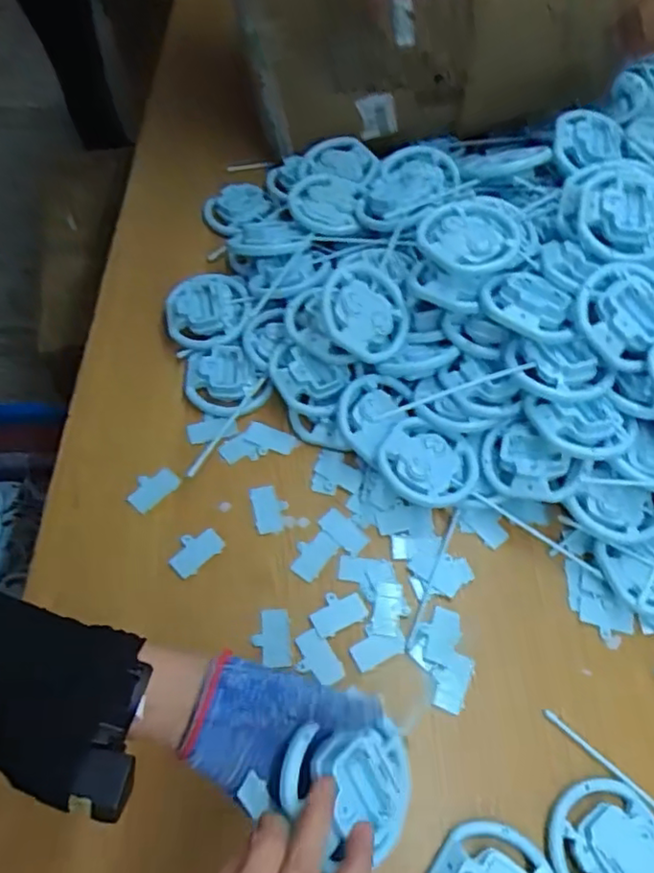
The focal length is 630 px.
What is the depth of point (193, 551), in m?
0.616
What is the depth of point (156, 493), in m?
0.650
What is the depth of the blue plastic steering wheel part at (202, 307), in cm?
73.2
